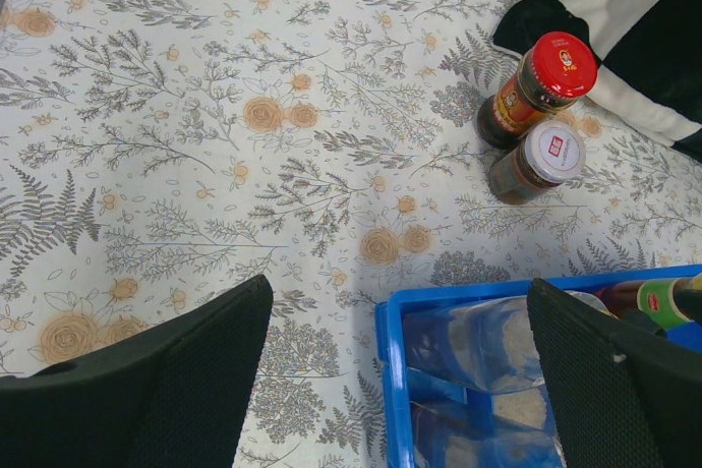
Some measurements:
the red lid width (real) = 6.3 cm
measured depth of the red lid = 39.1 cm
sensor-to-cap @ (552,142) distance = 41.8 cm
